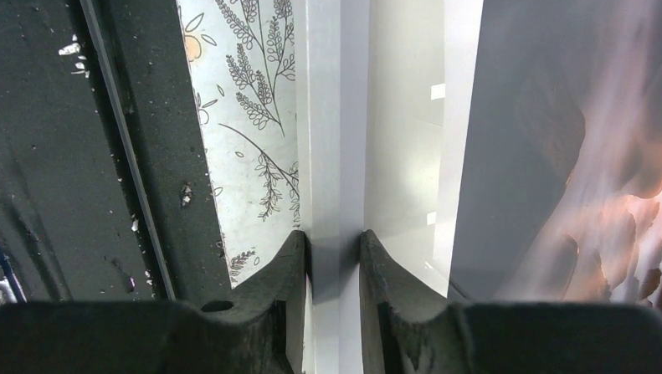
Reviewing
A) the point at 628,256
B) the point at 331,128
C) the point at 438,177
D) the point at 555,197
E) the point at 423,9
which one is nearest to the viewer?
the point at 331,128

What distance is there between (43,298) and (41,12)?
135 millimetres

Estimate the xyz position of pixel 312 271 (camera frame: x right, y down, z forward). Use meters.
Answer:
(-0.007, 0.032, 0.136)

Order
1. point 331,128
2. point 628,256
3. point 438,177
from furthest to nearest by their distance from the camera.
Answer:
point 628,256 > point 438,177 > point 331,128

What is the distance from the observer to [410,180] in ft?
0.619

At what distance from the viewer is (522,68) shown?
7.18 inches

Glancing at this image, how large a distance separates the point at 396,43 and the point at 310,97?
0.059m

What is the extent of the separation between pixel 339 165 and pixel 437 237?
3.83 inches

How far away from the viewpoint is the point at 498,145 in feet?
0.637

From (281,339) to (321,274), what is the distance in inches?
2.41

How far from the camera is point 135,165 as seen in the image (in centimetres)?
16.8

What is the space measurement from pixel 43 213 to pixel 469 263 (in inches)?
8.81

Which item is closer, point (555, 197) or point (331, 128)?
point (331, 128)

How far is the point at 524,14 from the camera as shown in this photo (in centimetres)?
17.3

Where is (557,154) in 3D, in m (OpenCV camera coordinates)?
(0.130, -0.019, 0.205)

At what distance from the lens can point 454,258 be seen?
0.698ft

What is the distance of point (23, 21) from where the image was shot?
5.64 inches

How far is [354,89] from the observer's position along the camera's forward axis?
13.5 centimetres

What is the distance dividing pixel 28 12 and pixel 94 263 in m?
0.112

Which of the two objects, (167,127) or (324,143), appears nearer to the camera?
(324,143)

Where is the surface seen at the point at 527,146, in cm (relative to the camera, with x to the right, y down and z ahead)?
(10.9, -2.3, 19.8)

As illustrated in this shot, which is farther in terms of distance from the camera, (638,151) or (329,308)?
(638,151)

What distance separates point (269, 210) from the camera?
185 mm
